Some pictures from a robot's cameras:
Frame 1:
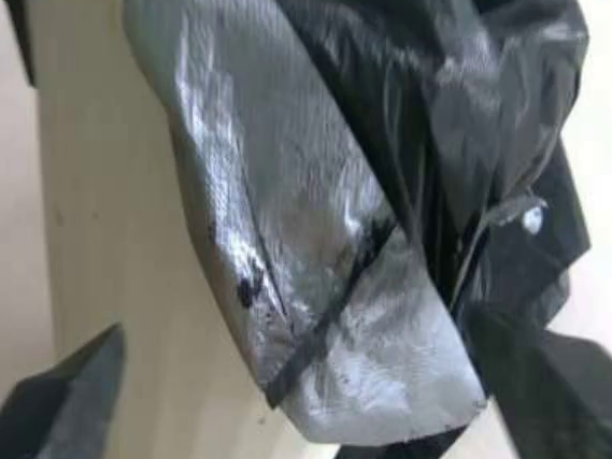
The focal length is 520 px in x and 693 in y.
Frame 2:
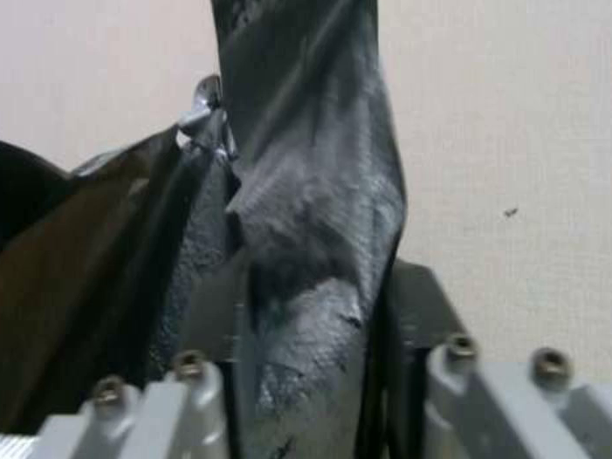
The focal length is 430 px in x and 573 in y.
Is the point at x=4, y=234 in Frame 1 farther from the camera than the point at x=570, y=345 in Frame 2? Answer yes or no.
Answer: yes
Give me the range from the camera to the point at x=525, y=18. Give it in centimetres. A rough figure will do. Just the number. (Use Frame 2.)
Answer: 19
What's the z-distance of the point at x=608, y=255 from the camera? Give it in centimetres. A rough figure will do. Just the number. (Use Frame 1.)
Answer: 52
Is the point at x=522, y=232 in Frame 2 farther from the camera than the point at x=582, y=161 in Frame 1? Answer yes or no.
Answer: no
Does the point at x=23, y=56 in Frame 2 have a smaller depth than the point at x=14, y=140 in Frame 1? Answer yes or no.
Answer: yes
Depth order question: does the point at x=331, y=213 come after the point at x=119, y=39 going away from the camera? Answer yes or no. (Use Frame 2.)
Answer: no
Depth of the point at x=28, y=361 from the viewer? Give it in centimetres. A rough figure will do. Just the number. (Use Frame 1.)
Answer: 52
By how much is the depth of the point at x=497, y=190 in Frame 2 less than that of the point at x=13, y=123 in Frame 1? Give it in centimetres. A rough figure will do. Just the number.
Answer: 38
